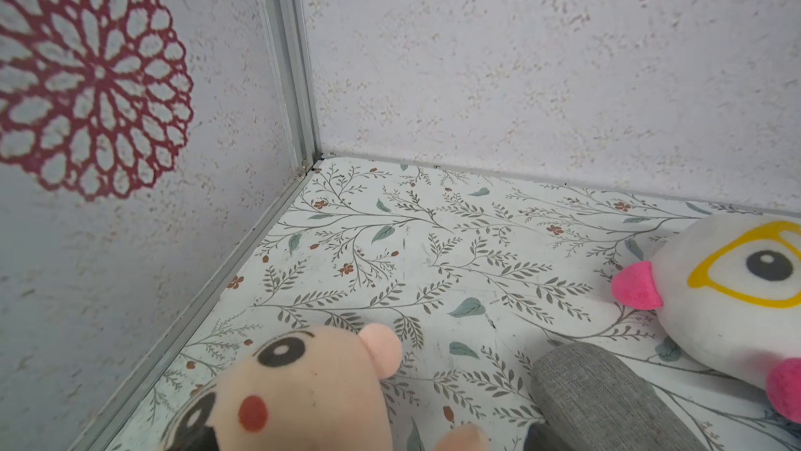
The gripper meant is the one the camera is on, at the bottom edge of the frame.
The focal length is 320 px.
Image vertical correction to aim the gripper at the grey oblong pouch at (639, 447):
down
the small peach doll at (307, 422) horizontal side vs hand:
left
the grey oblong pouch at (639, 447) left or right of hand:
right
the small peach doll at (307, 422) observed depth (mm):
127
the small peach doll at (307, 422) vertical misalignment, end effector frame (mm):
down: 24
